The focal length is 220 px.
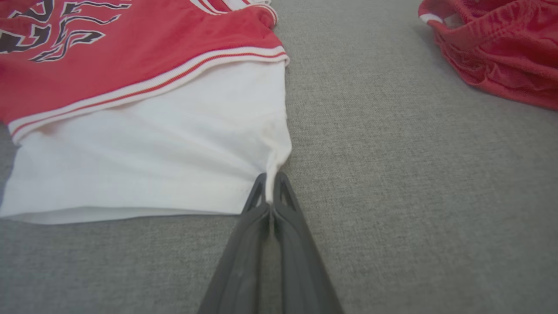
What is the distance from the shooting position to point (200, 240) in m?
0.088

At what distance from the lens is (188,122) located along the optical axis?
118 mm

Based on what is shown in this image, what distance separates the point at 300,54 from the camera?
164 millimetres

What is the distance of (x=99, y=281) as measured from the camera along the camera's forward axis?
0.080 m

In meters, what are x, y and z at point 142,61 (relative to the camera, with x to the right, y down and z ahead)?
(-0.098, -0.080, 0.148)

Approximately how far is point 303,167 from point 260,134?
28 millimetres

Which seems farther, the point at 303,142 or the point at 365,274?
the point at 303,142

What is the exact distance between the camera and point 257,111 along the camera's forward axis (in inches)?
5.00

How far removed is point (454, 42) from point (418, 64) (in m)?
0.026

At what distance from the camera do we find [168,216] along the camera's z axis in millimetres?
96

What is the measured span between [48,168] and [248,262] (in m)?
0.124

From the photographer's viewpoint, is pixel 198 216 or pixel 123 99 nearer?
pixel 198 216

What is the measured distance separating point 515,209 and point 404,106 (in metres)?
0.077

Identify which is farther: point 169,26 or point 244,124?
point 169,26

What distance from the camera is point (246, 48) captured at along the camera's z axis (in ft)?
0.507

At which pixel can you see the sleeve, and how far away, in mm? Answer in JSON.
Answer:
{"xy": [153, 153], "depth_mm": 110}

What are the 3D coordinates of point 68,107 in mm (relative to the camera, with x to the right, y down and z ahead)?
(-127, -40, 122)

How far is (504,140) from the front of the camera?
118 millimetres
